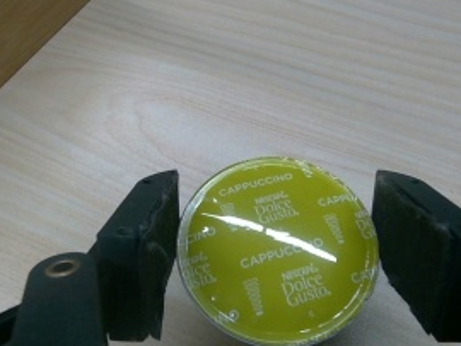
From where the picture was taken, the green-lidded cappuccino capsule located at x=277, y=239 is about 80 mm away.
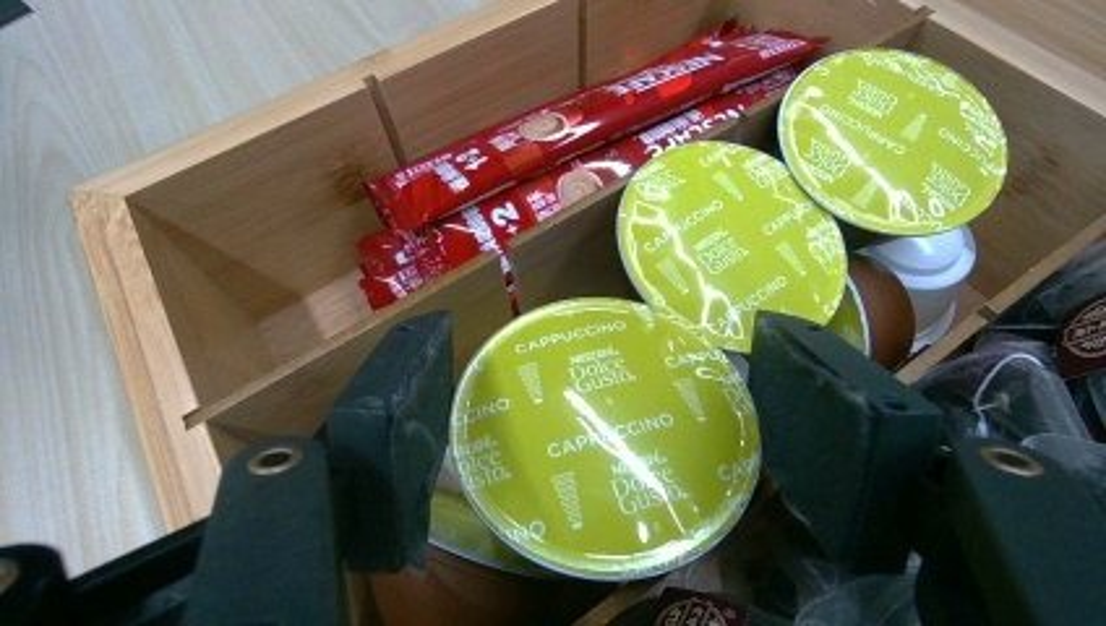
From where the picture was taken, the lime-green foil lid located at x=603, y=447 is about 78 mm away.
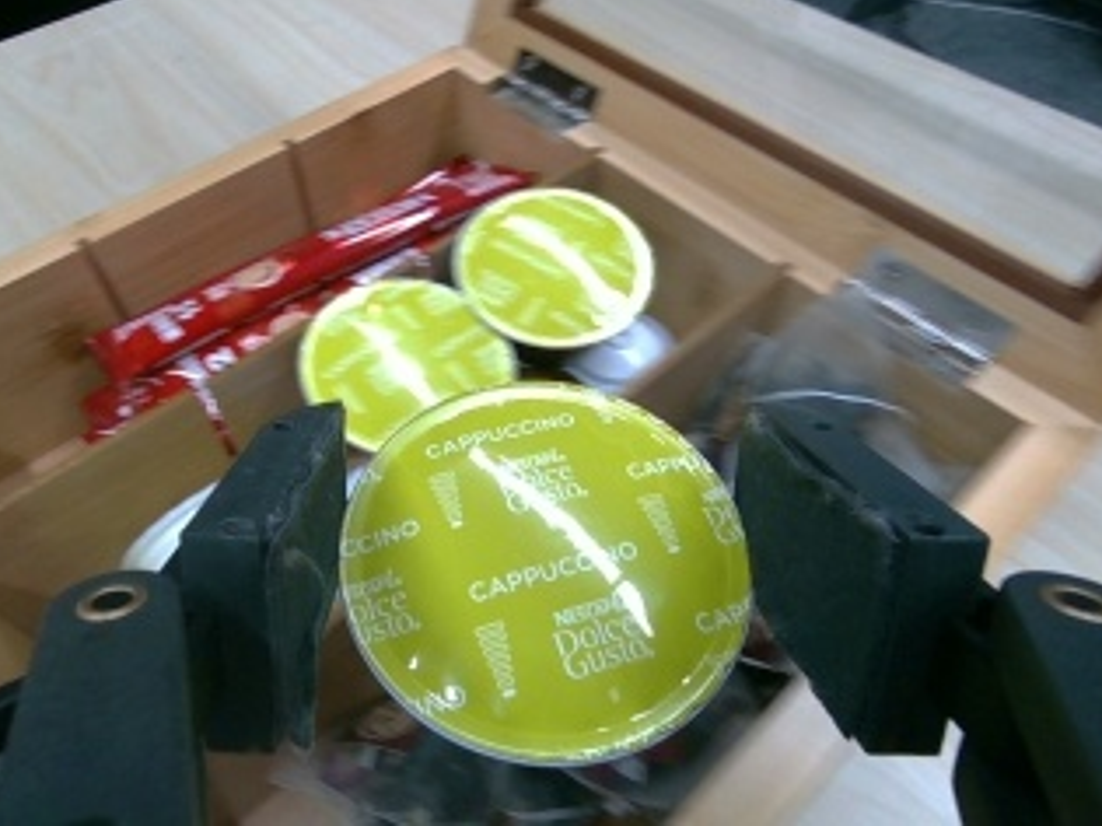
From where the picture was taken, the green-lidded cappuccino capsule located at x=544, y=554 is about 80 mm away.
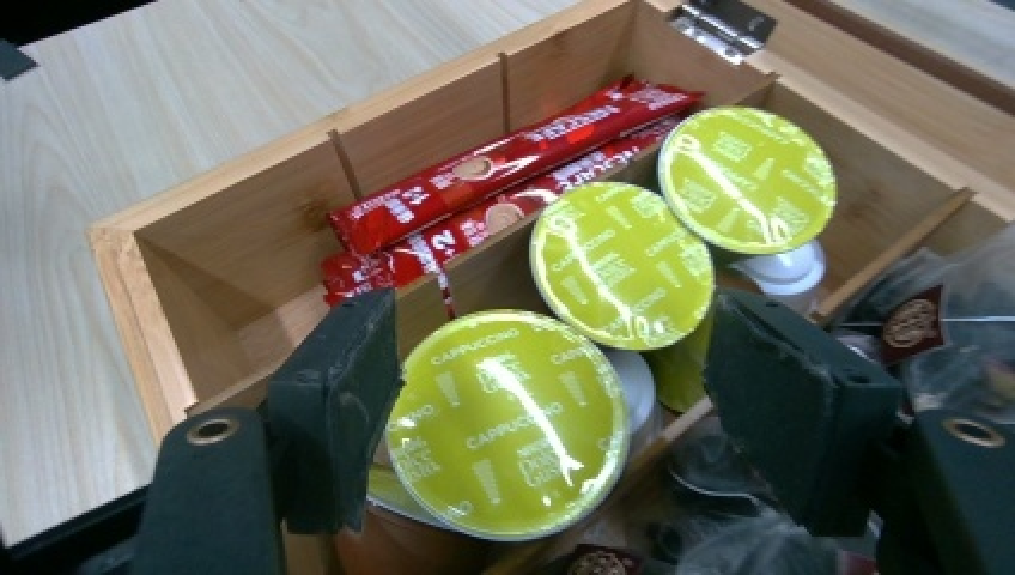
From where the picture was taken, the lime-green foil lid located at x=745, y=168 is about 158 mm away.
